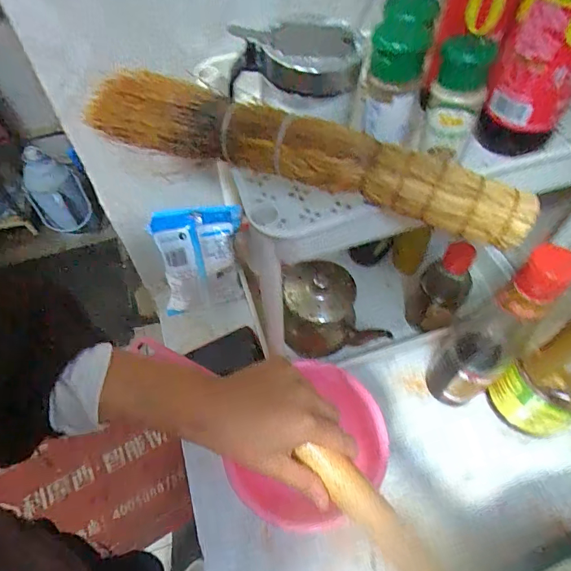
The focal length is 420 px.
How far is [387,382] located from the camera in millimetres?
529

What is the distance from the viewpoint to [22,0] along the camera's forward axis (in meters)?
0.39

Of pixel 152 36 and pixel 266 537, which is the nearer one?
pixel 152 36

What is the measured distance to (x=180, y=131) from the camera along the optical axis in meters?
0.29

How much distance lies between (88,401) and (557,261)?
355 mm

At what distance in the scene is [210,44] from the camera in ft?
1.19

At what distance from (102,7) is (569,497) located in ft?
2.13

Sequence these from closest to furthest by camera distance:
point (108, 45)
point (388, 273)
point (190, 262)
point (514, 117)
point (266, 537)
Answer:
point (514, 117) < point (108, 45) < point (266, 537) < point (190, 262) < point (388, 273)

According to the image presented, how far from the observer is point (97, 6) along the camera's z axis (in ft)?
1.05

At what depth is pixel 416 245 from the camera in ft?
1.94

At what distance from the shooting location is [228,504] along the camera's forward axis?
444 mm

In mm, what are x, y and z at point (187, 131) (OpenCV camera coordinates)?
(-67, -105, 284)

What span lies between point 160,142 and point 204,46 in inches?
4.96

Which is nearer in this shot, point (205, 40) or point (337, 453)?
point (337, 453)

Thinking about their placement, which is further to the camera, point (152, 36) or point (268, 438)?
point (152, 36)

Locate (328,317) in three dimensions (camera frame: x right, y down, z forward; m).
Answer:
(0.048, 0.035, 0.462)

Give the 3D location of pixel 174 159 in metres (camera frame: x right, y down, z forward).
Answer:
(-0.083, -0.094, 0.308)

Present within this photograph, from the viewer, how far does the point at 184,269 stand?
1.713 feet

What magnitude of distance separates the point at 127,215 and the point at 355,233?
1.194 ft

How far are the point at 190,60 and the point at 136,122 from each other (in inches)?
5.50

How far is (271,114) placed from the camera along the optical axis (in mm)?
273

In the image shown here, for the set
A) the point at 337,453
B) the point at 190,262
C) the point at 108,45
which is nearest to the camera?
the point at 337,453

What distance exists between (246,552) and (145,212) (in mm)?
409
